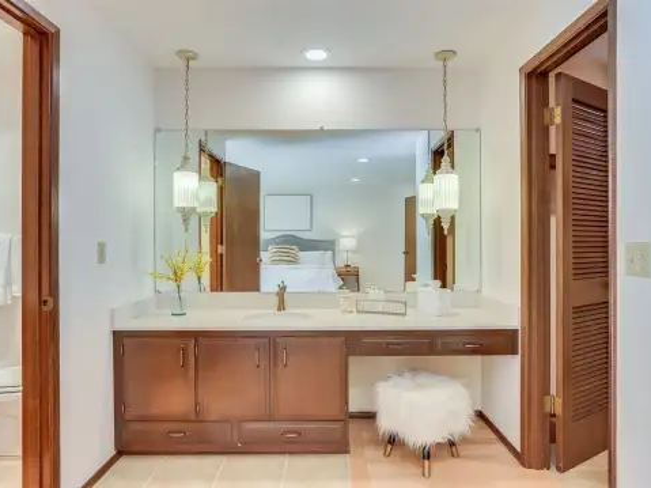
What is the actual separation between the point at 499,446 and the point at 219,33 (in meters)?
2.79

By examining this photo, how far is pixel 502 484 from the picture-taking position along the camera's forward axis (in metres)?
2.35

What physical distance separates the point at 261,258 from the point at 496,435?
6.04ft

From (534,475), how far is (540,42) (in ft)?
6.99

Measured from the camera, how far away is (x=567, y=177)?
2.44m

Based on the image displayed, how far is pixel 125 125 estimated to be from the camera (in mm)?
2762

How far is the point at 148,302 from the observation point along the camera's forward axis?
9.93ft

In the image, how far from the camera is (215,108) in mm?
3213

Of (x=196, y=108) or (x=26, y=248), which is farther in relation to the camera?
(x=196, y=108)

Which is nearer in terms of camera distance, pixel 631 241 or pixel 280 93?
pixel 631 241

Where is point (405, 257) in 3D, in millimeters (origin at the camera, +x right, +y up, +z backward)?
(537, -91, -3252)

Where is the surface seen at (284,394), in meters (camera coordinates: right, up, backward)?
(-0.22, -0.81, -2.62)

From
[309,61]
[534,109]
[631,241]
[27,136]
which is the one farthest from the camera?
[309,61]

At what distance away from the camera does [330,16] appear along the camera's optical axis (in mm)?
2416

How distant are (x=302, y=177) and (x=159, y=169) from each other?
94 cm

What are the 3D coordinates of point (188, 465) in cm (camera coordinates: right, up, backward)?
(-72, -116, -256)

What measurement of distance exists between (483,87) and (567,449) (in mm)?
2159

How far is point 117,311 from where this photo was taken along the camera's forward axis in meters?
2.62

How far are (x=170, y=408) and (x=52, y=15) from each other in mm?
1949

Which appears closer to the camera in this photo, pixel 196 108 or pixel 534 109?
pixel 534 109

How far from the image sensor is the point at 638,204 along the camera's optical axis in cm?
156

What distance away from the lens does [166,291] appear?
324 centimetres

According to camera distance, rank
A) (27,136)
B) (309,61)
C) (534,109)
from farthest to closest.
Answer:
(309,61)
(534,109)
(27,136)
